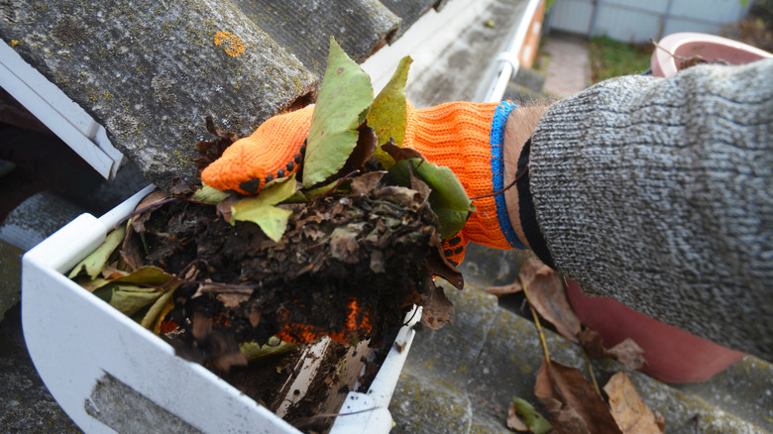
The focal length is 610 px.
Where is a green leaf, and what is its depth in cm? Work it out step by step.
Location: (335, 116)
Endpoints: (317, 183), (349, 58)
Span in pixels = sqrt((349 - 317)^2 + (183 - 58)^2) = 129 px
True span ≈ 7.0 cm
Depth = focal length * true span / span in pixels = 610 * 7.0 / 129 = 33.1 cm
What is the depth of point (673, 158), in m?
0.297
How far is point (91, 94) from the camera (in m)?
0.356
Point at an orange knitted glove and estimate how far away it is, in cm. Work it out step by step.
Location: (424, 132)
Endpoints: (210, 164), (501, 170)
Span in pixels = sqrt((501 - 210)^2 + (170 - 164)^2) = 291 px
True span ≈ 18.7 cm
Depth = focal length * true span / span in pixels = 610 * 18.7 / 291 = 39.2 cm
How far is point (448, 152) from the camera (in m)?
0.399
